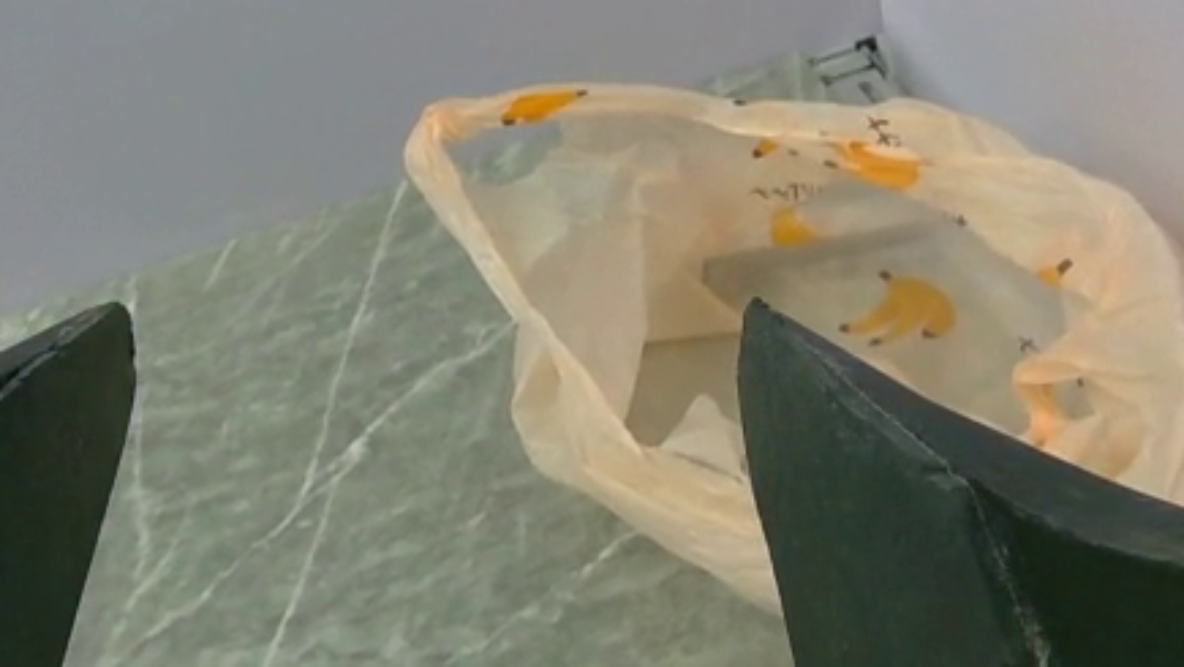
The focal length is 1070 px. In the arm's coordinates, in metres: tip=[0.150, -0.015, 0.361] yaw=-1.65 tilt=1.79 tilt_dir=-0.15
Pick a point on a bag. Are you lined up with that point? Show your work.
Bag: pixel (1084, 325)
Where the gripper would land, going straight down: below the image
Gap right in the image ≈ 0.163 m
Gap up in the image ≈ 0.186 m
Image right, in the arm's axes = (cos(yaw), sin(yaw)) = (cos(-1.65), sin(-1.65)) = (-0.079, -0.997)
Image up, in the arm's axes = (-sin(yaw), cos(yaw)) = (0.997, -0.079)
Move = gap right · image right + gap up · image up = 0.163 · (-0.079, -0.997) + 0.186 · (0.997, -0.079) = (0.173, -0.177) m
Goal = tip + move = (0.150, -0.015) + (0.173, -0.177) = (0.323, -0.192) m
Length of the move = √(0.173² + (-0.177)²) = 0.248 m
Lined up (within 0.02 m)? 0.248 ≥ 0.02, so no
